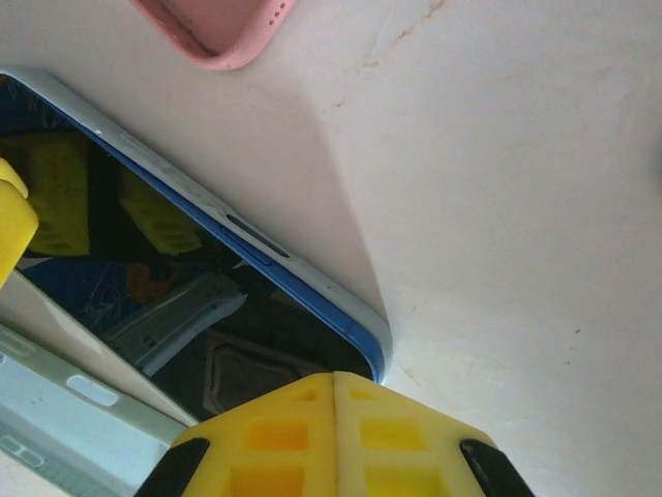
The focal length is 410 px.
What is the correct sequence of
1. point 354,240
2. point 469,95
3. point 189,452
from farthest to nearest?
point 354,240 > point 469,95 > point 189,452

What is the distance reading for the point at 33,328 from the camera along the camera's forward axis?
0.17 meters

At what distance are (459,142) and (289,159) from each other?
4.5 cm

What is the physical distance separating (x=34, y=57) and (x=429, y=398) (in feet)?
0.53

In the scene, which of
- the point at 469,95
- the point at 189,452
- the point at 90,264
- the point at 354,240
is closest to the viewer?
the point at 189,452

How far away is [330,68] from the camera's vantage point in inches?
3.92

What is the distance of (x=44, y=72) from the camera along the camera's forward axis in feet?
0.42

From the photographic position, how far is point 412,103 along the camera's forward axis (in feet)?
0.32

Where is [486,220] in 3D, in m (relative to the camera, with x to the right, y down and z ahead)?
(0.039, -0.007, 0.100)

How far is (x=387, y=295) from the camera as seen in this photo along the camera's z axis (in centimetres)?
11.5

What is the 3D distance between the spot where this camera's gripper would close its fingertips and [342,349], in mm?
27

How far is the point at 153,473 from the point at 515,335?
3.55 inches

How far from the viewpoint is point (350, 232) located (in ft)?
0.37

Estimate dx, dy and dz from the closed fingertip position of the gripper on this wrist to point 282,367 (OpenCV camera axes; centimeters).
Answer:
(-1.6, 0.4, 3.5)

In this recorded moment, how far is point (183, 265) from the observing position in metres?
0.13

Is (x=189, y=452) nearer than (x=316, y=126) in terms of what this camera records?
Yes

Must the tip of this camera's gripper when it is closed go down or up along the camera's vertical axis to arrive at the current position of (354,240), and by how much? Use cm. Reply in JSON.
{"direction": "up", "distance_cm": 3.6}

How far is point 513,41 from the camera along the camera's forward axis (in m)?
0.09

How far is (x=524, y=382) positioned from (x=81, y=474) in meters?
0.21

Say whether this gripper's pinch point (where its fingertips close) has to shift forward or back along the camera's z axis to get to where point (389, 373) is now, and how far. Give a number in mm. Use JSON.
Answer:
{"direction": "forward", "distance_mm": 29}

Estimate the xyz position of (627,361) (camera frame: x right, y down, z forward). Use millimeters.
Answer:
(74, 28, 100)

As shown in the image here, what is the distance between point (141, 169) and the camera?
0.11 m

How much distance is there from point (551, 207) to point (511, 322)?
3.2cm

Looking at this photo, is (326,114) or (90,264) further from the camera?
(90,264)

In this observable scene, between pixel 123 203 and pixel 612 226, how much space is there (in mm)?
136

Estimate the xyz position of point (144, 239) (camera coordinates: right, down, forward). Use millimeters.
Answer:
(-59, -3, 130)
